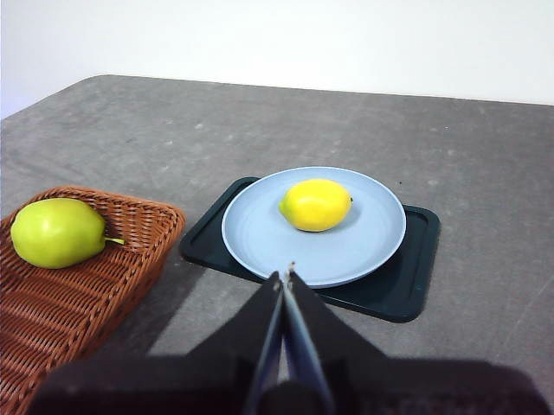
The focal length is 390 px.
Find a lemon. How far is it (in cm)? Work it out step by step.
Position in the image: (317, 203)
Edge pixels: (294, 226), (337, 183)
Size in pixels = sqrt((337 - 294)**2 + (226 - 183)**2) = 61 px
Real size ~ 6.5 cm
Depth = focal length * real size / size in pixels = 390 * 6.5 / 61 = 41.6 cm
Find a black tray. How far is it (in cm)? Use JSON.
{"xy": [406, 290], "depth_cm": 36.7}
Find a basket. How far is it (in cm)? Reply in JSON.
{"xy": [86, 285], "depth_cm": 40.8}
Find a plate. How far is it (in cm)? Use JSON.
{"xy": [364, 242], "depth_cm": 41.6}
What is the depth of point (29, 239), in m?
0.380
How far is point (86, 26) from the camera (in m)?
0.892
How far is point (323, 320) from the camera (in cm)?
9.4
